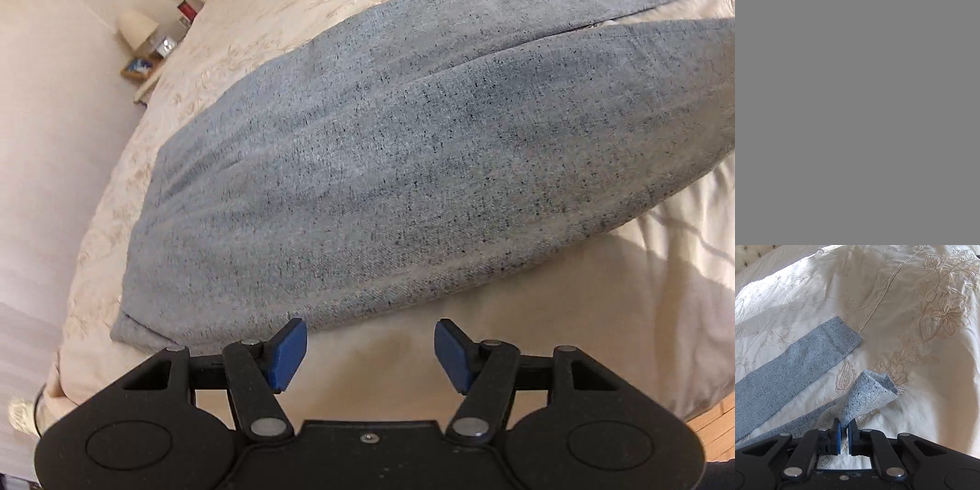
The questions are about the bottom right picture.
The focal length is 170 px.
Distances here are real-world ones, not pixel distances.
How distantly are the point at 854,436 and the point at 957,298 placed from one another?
0.700 ft

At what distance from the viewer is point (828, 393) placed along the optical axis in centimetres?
28.2

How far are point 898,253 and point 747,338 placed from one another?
512 millimetres

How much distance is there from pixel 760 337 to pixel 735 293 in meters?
0.977

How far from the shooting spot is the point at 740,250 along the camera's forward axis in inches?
42.20

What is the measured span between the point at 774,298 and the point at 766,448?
0.695 metres

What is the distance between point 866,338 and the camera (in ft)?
1.039

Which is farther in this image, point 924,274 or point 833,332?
point 833,332

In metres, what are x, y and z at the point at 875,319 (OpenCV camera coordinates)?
(0.035, -0.092, 0.320)

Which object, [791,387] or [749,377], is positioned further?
[749,377]

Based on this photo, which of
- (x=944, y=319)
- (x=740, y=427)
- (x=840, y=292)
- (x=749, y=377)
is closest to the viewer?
(x=944, y=319)

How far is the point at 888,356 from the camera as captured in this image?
269 millimetres

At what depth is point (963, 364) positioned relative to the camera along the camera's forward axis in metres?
0.183

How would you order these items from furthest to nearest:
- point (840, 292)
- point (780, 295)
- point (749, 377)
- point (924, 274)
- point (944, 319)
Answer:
1. point (780, 295)
2. point (840, 292)
3. point (749, 377)
4. point (924, 274)
5. point (944, 319)

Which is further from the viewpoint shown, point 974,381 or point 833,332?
point 833,332

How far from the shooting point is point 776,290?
2.190ft

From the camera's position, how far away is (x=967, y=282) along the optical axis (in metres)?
0.181

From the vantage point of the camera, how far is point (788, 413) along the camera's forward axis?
0.281m

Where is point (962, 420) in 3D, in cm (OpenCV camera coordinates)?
(12.9, 6.1, 17.6)

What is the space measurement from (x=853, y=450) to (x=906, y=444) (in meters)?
0.032

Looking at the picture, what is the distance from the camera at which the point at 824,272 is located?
1.849ft

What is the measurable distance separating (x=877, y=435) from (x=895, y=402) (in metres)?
0.140

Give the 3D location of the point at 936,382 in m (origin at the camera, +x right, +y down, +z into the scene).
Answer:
(0.103, 0.019, 0.208)
